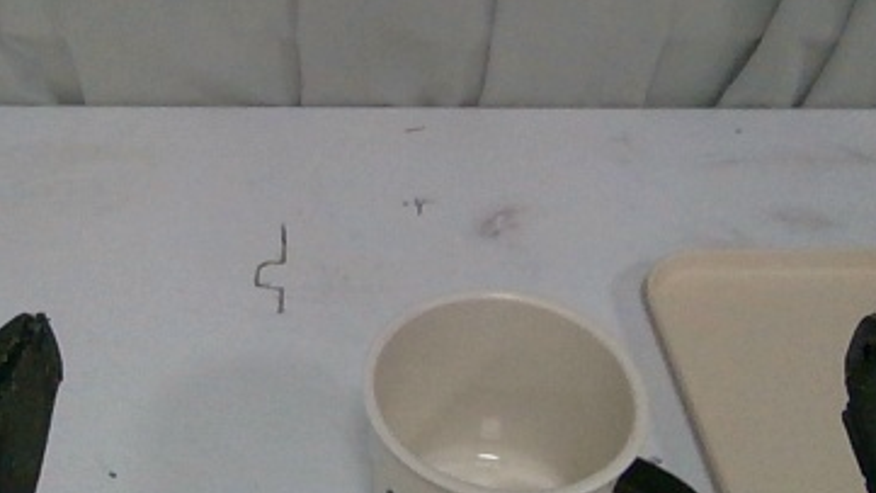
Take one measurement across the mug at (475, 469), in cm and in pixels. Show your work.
True size ~ 9.3 cm
Edge pixels: (373, 472), (662, 466)
Size in the image = sqrt((662 - 373)**2 + (472 - 466)**2) = 289 px
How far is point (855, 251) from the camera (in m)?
0.509
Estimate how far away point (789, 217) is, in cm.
54.9
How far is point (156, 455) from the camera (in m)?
0.405
